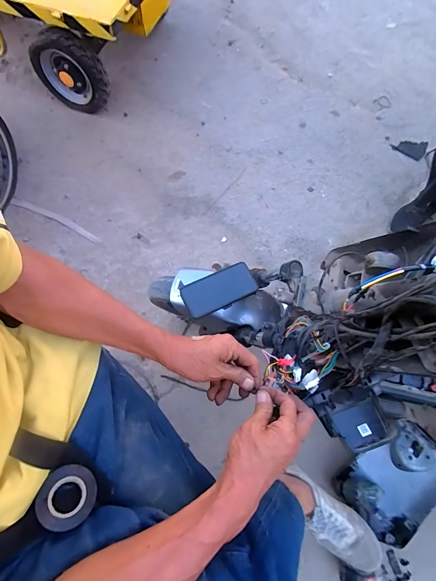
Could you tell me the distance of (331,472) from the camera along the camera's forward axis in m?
0.871

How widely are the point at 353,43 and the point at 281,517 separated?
6.511 ft

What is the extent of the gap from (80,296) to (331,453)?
33.14 inches

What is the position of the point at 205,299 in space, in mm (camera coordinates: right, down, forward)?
(-28, 20, 675)

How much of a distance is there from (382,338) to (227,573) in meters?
0.320

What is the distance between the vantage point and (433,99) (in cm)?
138.8

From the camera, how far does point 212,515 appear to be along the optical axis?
1.042 ft

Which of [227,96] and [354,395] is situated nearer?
[354,395]

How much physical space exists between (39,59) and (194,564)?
1569mm

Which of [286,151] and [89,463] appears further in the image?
[286,151]

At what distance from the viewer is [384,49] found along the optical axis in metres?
1.499

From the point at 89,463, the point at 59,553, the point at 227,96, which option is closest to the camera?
the point at 59,553

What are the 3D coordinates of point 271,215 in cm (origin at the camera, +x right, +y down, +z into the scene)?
(20.9, -29.3, 121.1)

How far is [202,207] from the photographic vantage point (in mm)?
1225

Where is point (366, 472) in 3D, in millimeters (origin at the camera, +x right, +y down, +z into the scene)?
(409, 502, 852)

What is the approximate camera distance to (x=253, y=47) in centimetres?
155.5

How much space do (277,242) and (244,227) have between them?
0.454 ft

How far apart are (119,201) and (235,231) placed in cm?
47.3

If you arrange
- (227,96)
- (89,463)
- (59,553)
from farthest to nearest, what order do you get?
(227,96) → (89,463) → (59,553)

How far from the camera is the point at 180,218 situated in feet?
3.979

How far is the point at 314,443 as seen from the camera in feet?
2.985

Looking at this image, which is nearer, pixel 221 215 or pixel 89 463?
pixel 89 463

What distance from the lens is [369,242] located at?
0.487 m
